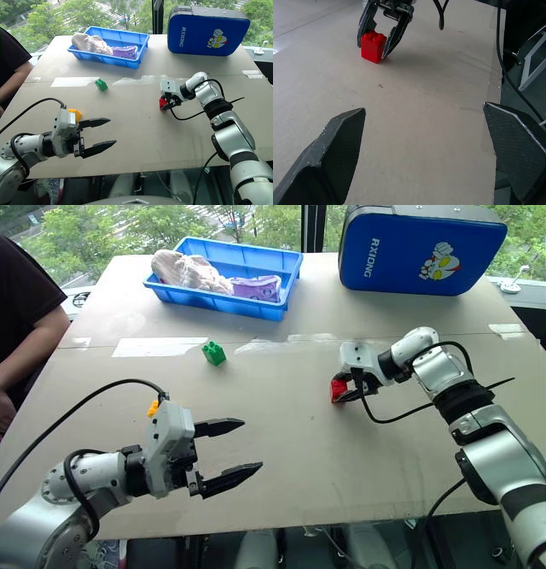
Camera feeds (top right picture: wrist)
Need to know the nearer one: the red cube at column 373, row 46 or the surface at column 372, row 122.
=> surface at column 372, row 122
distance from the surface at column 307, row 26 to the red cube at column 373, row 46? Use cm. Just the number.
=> 17.5
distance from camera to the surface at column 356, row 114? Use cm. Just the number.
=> 8.9
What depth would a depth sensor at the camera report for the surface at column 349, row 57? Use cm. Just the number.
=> 27.9
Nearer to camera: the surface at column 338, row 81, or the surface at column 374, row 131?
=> surface at column 374, row 131
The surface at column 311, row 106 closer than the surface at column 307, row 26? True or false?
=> True.
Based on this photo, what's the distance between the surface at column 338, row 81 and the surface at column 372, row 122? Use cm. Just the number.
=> 8.6
